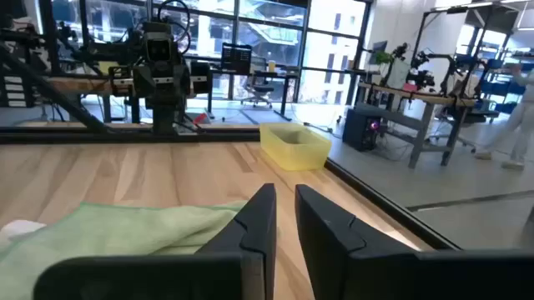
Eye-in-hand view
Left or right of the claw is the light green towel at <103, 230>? left
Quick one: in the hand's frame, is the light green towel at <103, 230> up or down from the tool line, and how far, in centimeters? down: 15.9 cm
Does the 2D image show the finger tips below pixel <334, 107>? yes
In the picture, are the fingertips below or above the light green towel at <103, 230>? above
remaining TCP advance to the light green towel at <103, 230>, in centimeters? 18.5 cm
